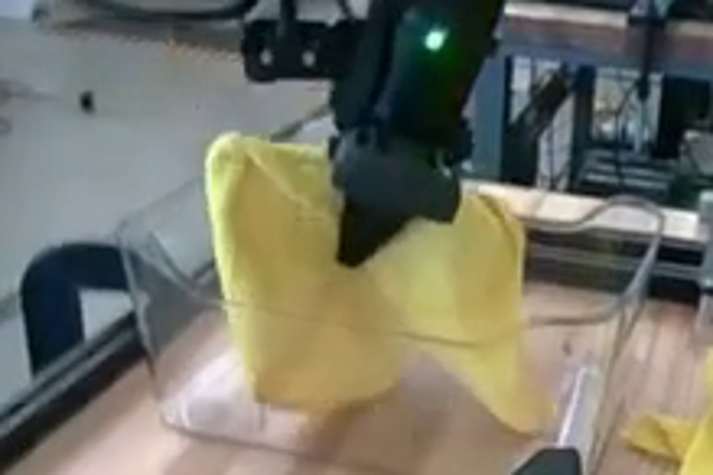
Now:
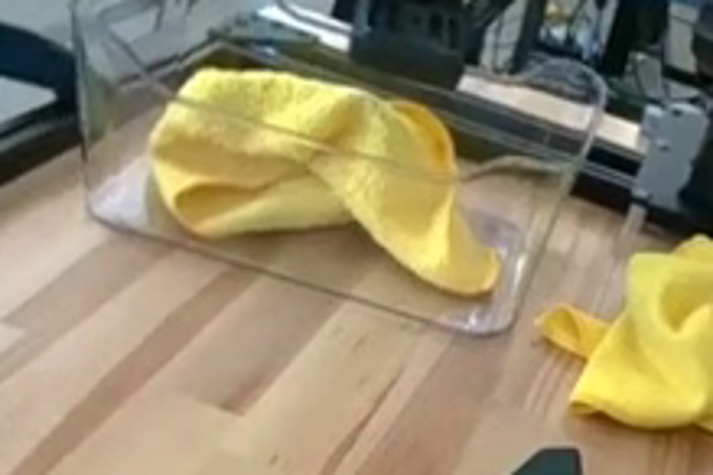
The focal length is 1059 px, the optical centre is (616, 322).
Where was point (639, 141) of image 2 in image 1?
[699, 230]
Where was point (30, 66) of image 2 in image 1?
[114, 276]
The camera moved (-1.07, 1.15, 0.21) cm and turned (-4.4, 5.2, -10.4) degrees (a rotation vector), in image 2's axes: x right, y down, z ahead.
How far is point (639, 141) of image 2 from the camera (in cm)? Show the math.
In image 1: (699, 230)
Lens distortion: small
Without the rotation = (699, 230) rotated by (4.4, -5.2, 10.4) degrees = (626, 156)
Shift in y = 156 - 141 = 15 px
Pixels from centre = 156 - 322 = -166 px
Depth = (focal length * move down - pixels from centre * move ahead) / shift = (1059 * 1.15 - (-166) * 0.21) / 15 = (1217.85 - (-34.86)) / 15 = 1252.71 / 15 = 83.5 cm
